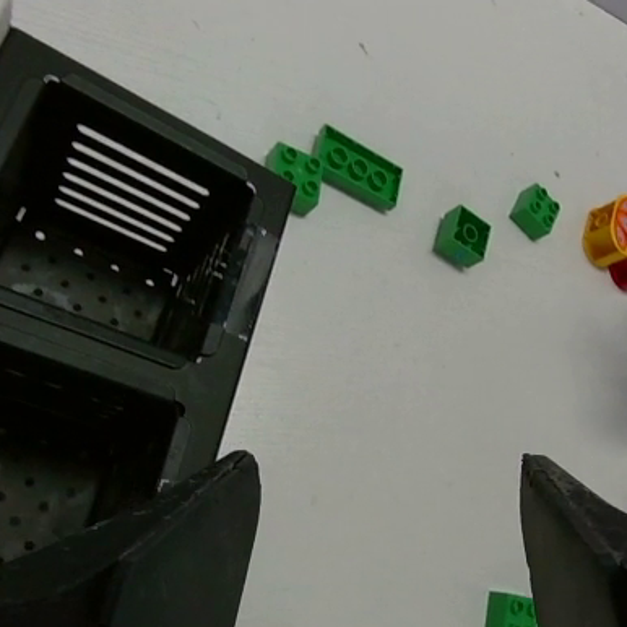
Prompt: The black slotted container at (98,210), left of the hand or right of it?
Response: Left

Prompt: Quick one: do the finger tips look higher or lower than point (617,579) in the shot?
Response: Higher

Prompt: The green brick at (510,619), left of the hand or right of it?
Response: Right

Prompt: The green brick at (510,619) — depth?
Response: Roughly 42.8 centimeters

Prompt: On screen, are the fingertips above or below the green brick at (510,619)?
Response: Above

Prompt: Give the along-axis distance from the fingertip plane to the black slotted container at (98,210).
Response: Roughly 16.1 centimeters

